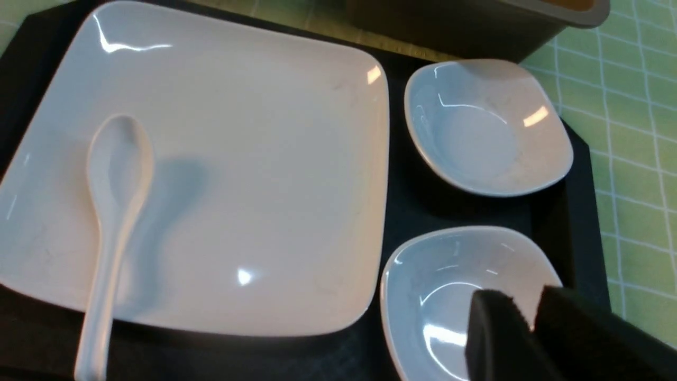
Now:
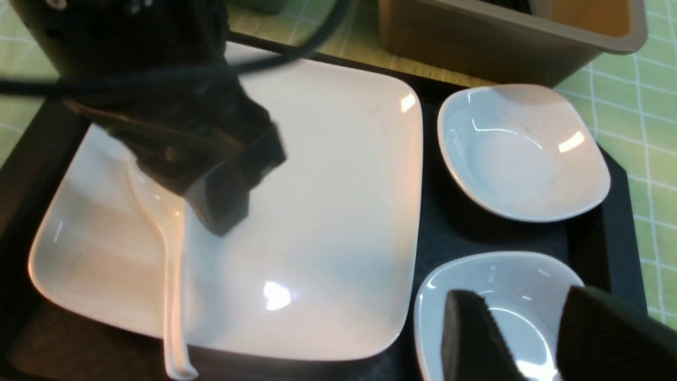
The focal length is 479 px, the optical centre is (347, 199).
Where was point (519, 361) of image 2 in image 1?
hidden
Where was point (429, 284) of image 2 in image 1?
[396, 260]
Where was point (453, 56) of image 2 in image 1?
[420, 30]
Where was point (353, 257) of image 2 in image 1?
[320, 234]
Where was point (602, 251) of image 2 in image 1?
[564, 224]
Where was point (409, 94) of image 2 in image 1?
[375, 66]
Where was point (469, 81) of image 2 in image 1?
[436, 56]
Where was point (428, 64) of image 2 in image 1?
[395, 38]
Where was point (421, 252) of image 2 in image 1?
[388, 228]
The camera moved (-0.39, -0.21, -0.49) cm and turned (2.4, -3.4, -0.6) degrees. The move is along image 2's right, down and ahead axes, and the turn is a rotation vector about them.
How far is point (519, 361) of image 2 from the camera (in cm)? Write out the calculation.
Same point in image 1: hidden, so can't triangulate
Estimated depth ~ 31.8 cm
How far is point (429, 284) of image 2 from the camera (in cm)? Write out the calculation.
Same point in image 1: (396, 260)
Lens distortion: small
Without the rotation = (396, 260) rotated by (-2.4, 3.4, 0.6) degrees = (425, 282)
Disparity in x = 425 - 429 = -4 px, too small to triangulate
Estimated depth ~ 31.7 cm
